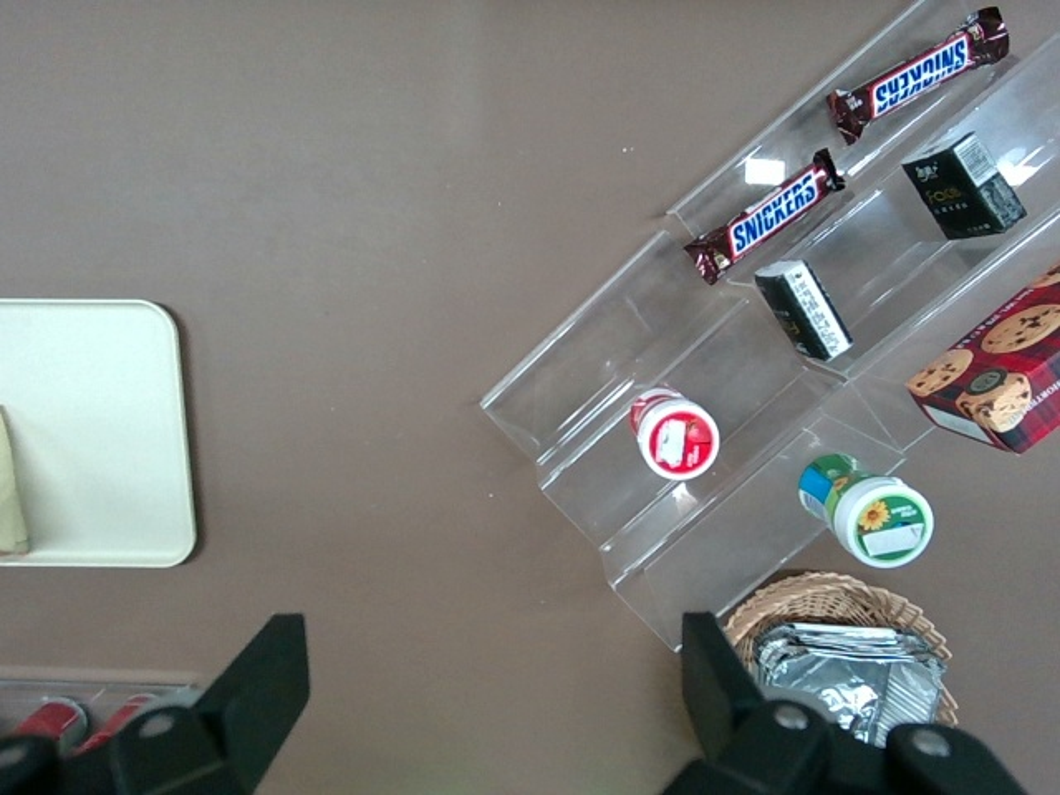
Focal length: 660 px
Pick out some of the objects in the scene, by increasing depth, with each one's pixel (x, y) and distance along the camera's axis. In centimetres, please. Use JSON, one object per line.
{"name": "white green-labeled container", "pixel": [883, 522], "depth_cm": 37.2}
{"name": "white red-labeled container", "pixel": [678, 439], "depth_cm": 41.2}
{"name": "brown candy bar", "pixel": [714, 252], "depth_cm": 51.2}
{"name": "clear plastic organizer", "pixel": [668, 549], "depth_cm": 52.9}
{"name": "wicker basket", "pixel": [833, 598], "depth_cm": 60.4}

